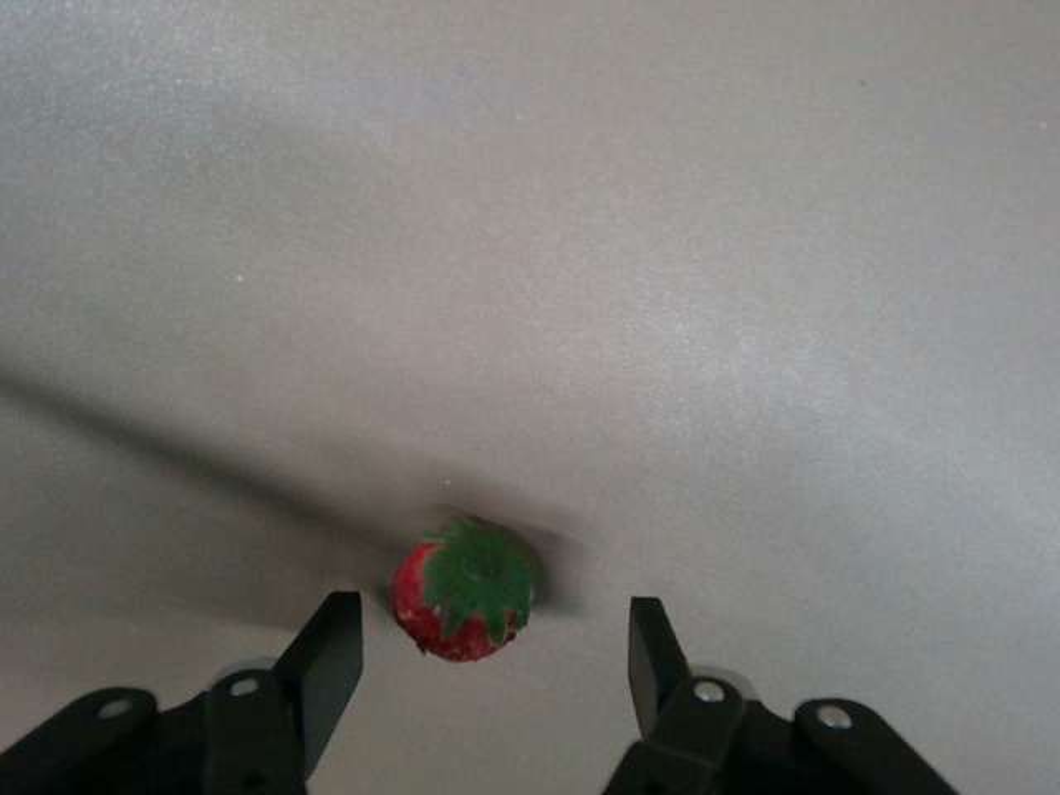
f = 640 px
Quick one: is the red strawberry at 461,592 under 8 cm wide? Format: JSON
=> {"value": true}
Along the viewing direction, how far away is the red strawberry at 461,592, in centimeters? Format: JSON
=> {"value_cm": 14.1}
